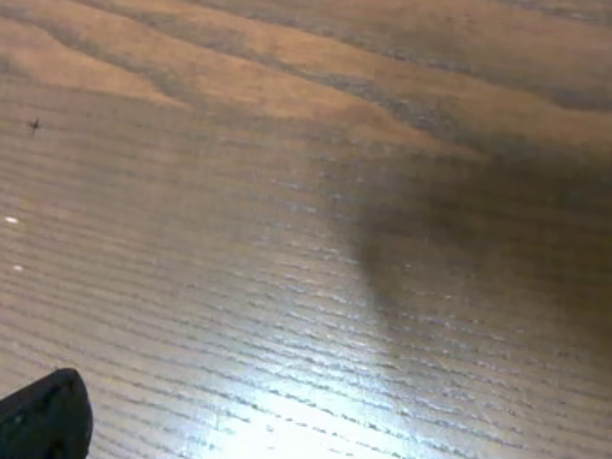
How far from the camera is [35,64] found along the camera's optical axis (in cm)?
21.9

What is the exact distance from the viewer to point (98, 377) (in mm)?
195

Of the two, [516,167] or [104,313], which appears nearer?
[516,167]

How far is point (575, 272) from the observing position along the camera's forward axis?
14.9 cm

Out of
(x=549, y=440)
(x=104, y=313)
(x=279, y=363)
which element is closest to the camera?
(x=549, y=440)

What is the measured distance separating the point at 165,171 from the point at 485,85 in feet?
0.359

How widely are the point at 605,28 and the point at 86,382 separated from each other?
199 mm

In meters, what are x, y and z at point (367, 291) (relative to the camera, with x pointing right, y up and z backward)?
(0.019, -0.019, -0.168)

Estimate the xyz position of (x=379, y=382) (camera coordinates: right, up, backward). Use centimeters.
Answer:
(2.2, -4.5, -16.4)

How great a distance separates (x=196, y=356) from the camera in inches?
7.25

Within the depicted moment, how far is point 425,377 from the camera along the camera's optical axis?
6.30 inches

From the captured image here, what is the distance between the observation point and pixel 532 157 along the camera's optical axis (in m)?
0.156

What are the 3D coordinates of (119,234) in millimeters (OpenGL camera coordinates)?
(-64, -2, -199)

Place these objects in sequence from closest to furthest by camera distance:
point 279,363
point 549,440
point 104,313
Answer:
point 549,440
point 279,363
point 104,313

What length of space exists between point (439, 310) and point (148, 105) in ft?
0.401

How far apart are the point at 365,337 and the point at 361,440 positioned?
0.098ft

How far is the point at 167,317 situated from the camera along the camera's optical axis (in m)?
0.189

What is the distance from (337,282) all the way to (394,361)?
0.029m

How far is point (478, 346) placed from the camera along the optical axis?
156mm

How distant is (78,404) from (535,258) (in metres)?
0.119

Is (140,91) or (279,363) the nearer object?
(279,363)

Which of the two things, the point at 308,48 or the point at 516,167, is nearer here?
the point at 516,167

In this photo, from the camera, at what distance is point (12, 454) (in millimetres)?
81
